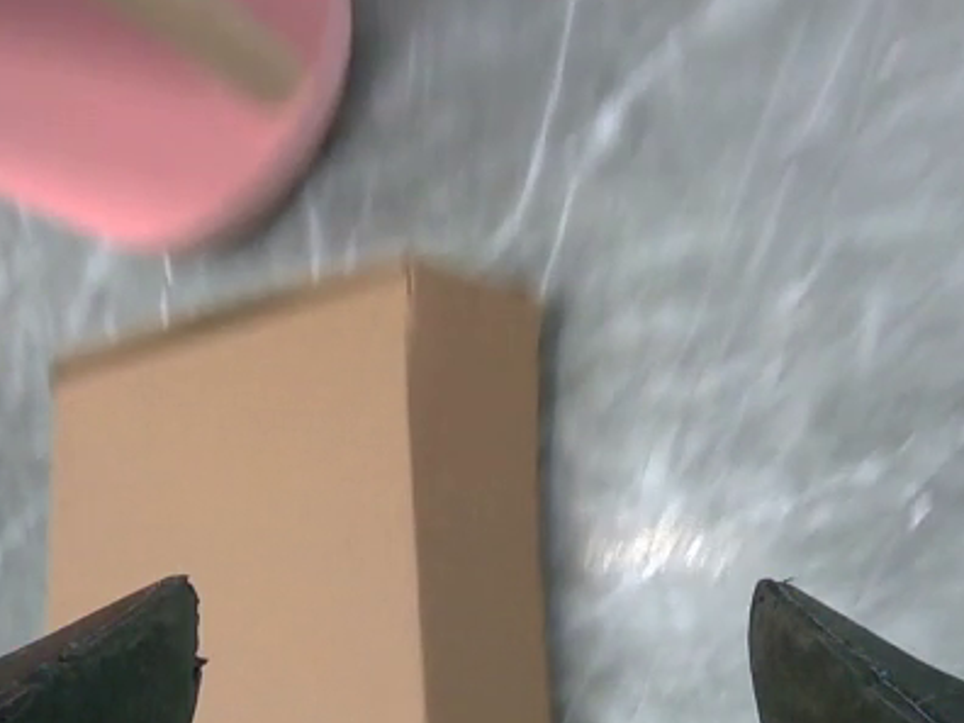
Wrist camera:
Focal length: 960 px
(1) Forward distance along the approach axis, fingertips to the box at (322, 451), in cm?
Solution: approx. 13.4 centimeters
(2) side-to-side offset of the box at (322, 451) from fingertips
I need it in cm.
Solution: left 5.8 centimeters
